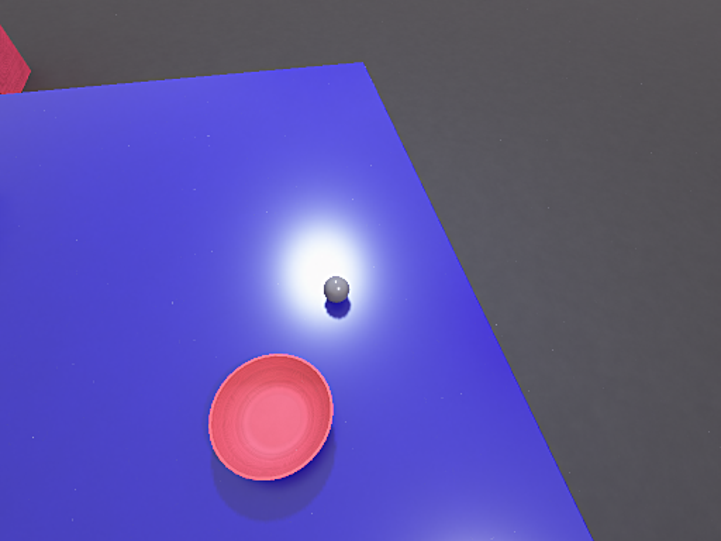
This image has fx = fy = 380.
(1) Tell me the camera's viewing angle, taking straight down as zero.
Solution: 35 degrees
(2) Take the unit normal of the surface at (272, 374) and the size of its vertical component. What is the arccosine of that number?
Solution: 45 degrees
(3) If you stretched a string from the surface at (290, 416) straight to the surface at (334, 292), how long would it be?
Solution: 175mm
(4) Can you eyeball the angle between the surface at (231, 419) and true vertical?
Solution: 48 degrees
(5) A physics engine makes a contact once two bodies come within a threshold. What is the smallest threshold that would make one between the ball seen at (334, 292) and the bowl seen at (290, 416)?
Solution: 105mm
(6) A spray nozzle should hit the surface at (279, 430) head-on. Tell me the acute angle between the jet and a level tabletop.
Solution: 90 degrees
